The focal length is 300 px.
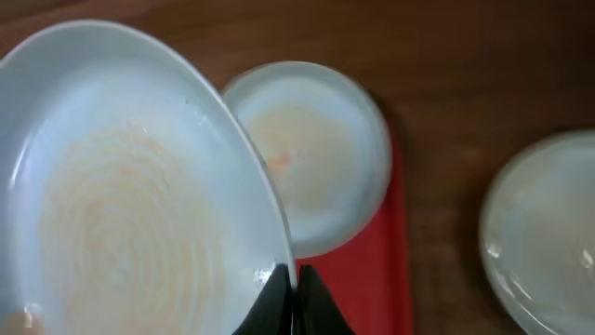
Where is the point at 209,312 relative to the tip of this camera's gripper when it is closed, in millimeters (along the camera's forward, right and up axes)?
(22, -33, -22)

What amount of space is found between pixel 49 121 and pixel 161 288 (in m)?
0.10

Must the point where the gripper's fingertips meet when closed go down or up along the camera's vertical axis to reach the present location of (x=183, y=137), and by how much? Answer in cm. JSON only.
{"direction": "up", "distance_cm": 4.6}

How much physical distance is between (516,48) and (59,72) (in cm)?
36.6

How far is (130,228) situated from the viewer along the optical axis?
0.425ft

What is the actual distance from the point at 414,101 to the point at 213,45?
24.8 centimetres

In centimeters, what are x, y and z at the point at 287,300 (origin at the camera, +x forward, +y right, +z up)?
(7.4, -0.2, -3.3)

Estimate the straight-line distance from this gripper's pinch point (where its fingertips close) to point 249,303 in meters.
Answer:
0.03

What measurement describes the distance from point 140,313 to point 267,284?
3.37 inches

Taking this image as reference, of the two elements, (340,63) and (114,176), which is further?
(340,63)

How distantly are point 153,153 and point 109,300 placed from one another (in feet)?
0.24

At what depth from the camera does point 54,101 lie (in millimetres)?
138

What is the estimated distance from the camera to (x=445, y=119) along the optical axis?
0.29 meters

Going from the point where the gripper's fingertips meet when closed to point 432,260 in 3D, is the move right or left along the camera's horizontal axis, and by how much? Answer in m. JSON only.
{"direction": "right", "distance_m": 0.122}

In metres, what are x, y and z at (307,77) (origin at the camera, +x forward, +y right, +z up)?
(0.300, 0.012, 0.088)

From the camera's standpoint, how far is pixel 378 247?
275 mm

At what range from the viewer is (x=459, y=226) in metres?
0.27

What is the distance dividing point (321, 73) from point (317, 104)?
31 millimetres

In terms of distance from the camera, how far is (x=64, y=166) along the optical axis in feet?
0.47

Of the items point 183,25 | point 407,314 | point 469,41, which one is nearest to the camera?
point 407,314

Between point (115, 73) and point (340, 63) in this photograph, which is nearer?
point (115, 73)

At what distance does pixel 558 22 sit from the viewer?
0.29 meters

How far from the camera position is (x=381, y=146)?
0.928 feet

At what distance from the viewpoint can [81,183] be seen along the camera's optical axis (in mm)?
140

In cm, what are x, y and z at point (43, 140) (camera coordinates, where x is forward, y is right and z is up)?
(14.5, -12.2, 1.2)

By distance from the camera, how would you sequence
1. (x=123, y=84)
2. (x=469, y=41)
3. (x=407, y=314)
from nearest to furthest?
(x=123, y=84) < (x=407, y=314) < (x=469, y=41)
